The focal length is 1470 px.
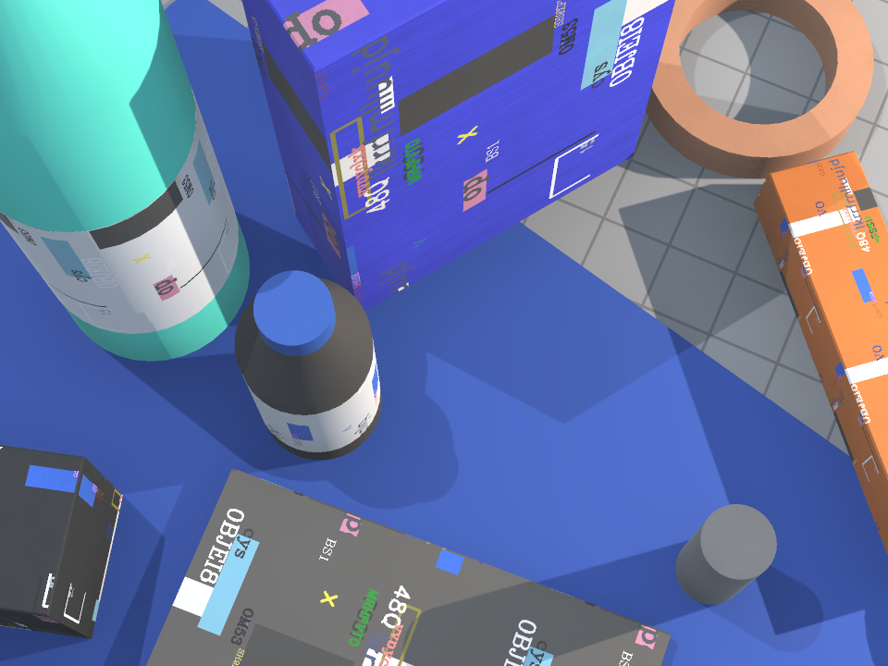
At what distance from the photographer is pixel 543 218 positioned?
0.702 meters

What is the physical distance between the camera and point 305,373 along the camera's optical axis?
1.859 feet

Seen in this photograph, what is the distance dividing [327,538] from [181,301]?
0.121 metres

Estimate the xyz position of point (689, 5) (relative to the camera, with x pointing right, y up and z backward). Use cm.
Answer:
(11.9, 15.9, -71.2)

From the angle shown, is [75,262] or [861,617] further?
[861,617]

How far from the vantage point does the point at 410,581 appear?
0.635 metres

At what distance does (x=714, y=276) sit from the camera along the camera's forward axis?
69.2 centimetres

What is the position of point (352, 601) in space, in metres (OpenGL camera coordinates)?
(-0.039, -0.116, -0.632)

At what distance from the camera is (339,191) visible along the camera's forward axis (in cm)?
55.4

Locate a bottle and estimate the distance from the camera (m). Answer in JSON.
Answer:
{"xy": [310, 364], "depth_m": 0.564}

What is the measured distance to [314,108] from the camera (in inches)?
19.59

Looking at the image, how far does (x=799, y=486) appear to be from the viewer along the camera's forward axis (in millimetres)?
658

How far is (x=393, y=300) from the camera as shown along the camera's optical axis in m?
0.687

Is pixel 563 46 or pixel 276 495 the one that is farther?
pixel 276 495

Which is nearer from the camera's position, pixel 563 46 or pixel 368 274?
pixel 563 46

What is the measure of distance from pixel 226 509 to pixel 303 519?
3.5cm

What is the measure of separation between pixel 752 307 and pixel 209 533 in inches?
10.65

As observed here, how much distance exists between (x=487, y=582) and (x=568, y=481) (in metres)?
0.061
